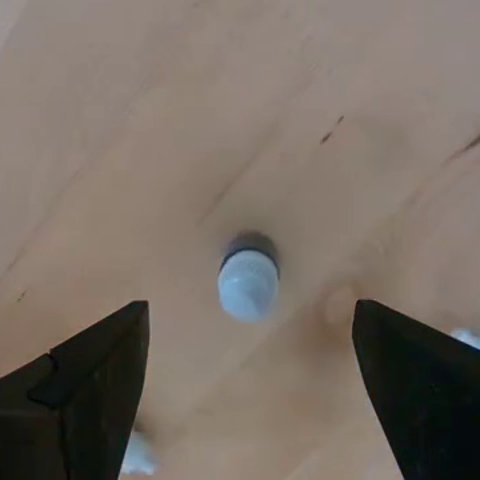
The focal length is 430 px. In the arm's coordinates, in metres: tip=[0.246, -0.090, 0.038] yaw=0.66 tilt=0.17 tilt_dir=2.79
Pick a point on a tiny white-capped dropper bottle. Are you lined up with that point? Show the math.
Tiny white-capped dropper bottle: pixel (248, 279)
Going straight down, the gripper lands at: (238, 302)
Offset right in the picture ~ 0.004 m
Offset up in the picture ~ 0.006 m
Picture right, in the arm's axes = (cos(yaw), sin(yaw)) = (cos(0.66), sin(0.66)) = (0.790, 0.613)
Picture up, in the arm's axes = (-sin(yaw), cos(yaw)) = (-0.613, 0.790)
Move = offset right * picture right + offset up * picture up = 0.004 * (0.790, 0.613) + 0.006 * (-0.613, 0.790) = (-0.001, 0.007) m
Target = tip + move = (0.246, -0.090) + (-0.001, 0.007) = (0.245, -0.083) m
Length of the move = sqrt((-0.001)**2 + 0.007**2) = 0.007 m
Lined up (within 0.02 m)? 0.007 < 0.02, so yes
